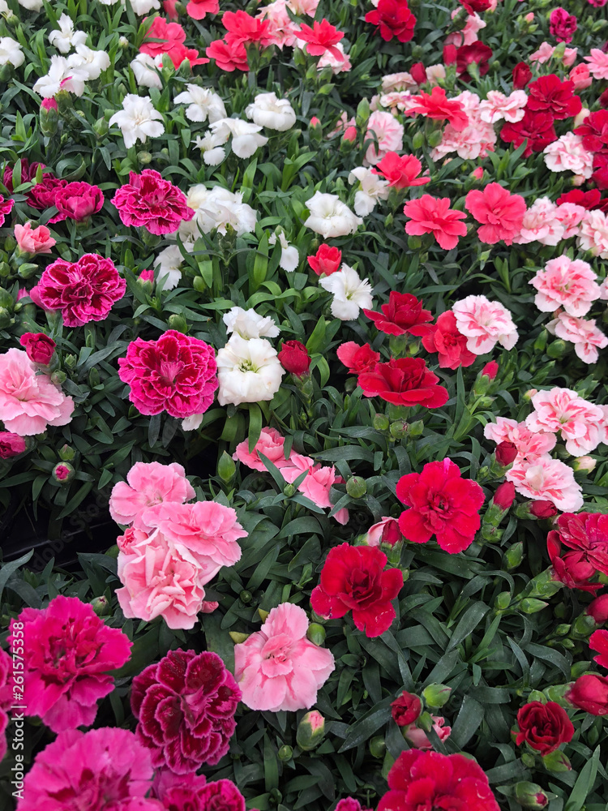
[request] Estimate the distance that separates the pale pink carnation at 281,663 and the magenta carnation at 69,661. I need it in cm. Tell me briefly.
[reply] roughly 8.9 centimetres
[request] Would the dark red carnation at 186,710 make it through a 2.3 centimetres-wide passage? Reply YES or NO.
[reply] NO
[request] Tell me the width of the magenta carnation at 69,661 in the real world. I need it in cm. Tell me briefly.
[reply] roughly 5.0 centimetres
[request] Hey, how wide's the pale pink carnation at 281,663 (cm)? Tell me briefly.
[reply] My estimate is 4.7 centimetres.
